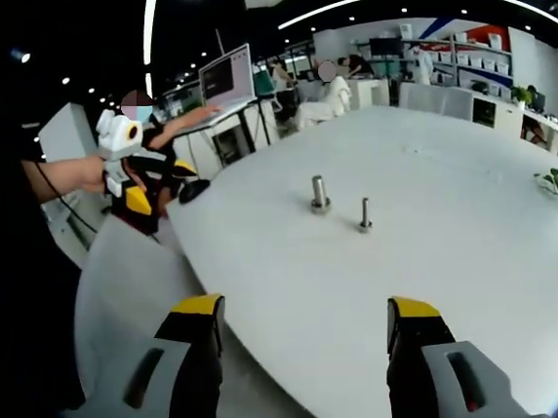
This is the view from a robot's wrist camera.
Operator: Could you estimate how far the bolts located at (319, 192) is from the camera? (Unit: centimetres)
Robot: I'd say 33.7 cm.
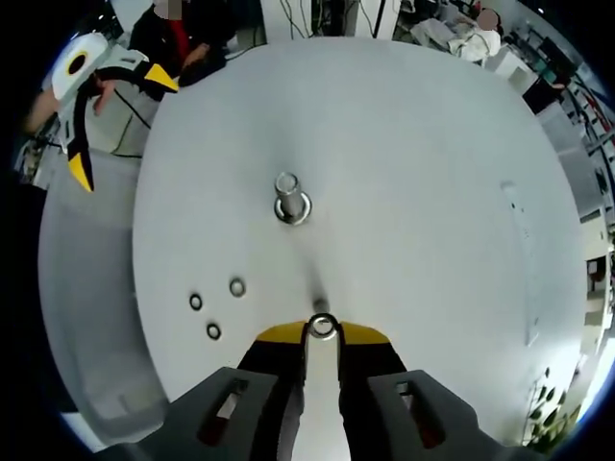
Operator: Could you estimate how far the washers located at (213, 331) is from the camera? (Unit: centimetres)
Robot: I'd say 18.0 cm.
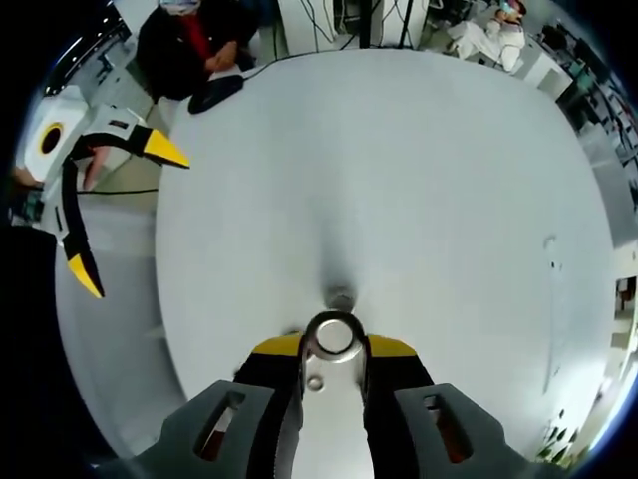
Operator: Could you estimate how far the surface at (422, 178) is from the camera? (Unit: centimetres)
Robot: I'd say 22.0 cm.
